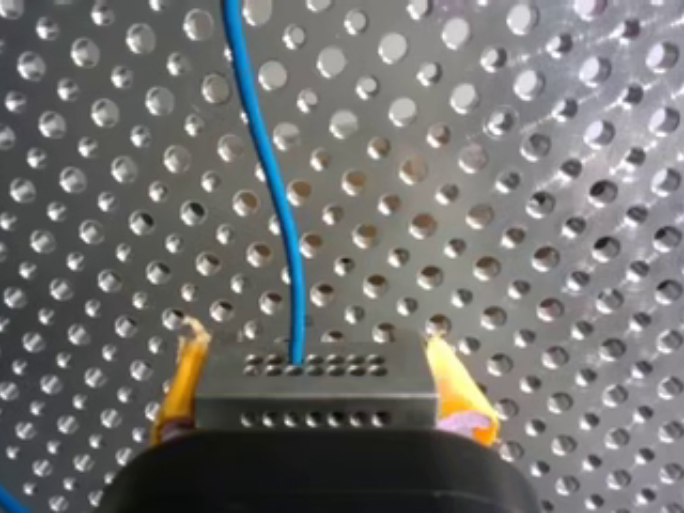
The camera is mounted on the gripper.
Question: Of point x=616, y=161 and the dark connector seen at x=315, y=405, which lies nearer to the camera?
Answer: the dark connector seen at x=315, y=405

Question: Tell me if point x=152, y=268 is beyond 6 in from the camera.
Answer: yes

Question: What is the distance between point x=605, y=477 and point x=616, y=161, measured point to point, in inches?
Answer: 5 in

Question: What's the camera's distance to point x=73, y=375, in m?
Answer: 0.26 m

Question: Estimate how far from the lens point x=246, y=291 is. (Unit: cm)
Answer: 24 cm

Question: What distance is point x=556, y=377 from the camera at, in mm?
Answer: 249 mm

